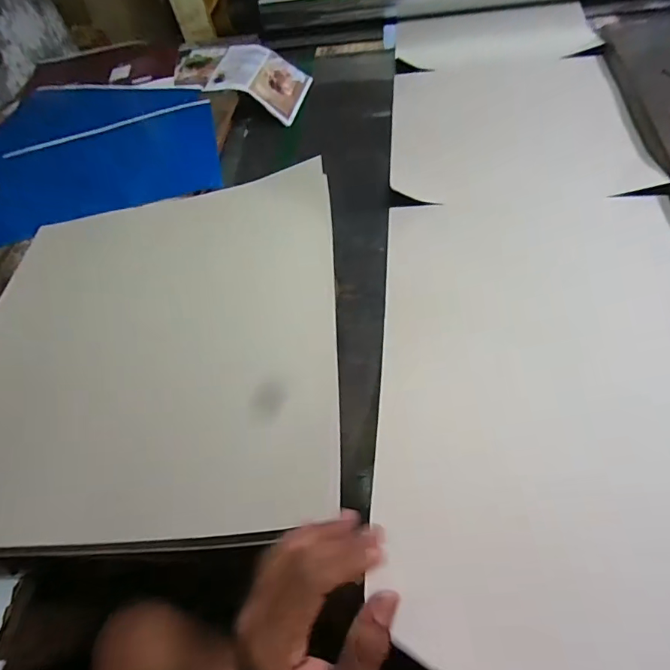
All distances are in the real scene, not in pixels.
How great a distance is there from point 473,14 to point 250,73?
676 millimetres

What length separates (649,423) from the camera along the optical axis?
1.863ft

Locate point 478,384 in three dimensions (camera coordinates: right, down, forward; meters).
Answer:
(0.251, 0.088, 0.755)

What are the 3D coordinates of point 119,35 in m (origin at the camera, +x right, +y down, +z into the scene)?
(-0.629, -0.872, 1.256)

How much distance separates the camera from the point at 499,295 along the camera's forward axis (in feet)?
2.477

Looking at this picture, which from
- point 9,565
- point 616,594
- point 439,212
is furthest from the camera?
point 439,212

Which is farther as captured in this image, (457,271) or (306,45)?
(306,45)

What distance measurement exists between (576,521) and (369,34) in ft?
4.040

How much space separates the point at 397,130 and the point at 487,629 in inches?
36.57

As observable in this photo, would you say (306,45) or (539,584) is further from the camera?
(306,45)

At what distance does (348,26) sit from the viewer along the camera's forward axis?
1.139 metres

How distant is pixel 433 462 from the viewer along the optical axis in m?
0.780

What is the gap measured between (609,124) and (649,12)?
0.572 metres

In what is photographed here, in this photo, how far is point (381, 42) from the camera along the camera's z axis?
3.782 feet

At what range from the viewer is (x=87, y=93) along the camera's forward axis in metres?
1.003

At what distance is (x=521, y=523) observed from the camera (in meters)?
0.686

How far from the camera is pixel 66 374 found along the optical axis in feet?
1.761

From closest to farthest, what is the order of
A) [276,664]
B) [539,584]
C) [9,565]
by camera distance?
[276,664]
[9,565]
[539,584]

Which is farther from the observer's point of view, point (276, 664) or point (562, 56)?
point (562, 56)

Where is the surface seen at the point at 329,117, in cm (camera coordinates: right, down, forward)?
(-1.3, -49.8, 98.7)

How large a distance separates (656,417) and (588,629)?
0.306 m

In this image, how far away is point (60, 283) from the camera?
1.806ft

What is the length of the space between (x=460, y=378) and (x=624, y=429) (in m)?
0.255
